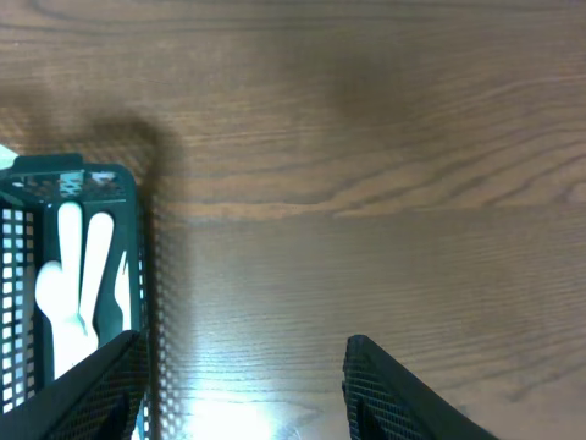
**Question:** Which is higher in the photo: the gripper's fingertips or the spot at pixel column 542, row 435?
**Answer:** The gripper's fingertips

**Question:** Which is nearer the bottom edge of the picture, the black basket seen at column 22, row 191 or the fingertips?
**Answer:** The fingertips

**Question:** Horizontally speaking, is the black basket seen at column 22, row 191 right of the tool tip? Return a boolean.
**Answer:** False

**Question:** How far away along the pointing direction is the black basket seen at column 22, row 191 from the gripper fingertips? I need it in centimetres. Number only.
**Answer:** 23.7

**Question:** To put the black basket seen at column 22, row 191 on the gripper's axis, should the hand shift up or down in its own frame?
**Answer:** down

